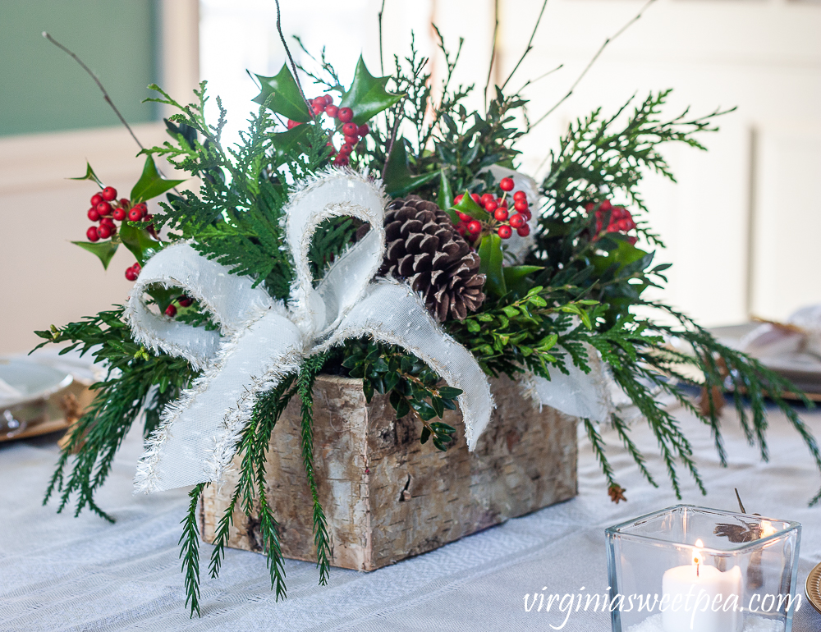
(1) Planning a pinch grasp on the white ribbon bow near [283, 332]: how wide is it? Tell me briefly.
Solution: roughly 18.8 centimetres
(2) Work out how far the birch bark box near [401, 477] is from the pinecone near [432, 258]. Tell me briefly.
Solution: Close to 12.5 centimetres.
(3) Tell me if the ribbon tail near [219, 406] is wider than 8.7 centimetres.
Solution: no
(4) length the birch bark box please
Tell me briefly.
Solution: I'd say 21.4 centimetres.
